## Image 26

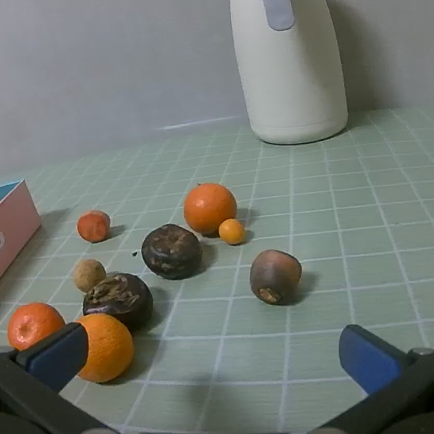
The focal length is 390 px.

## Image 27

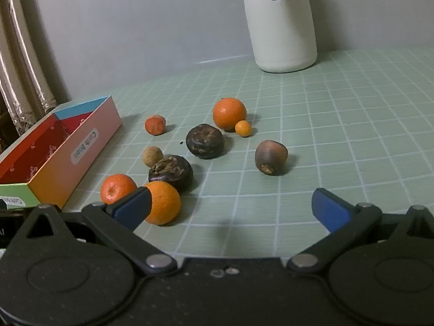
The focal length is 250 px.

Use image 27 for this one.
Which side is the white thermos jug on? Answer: Right.
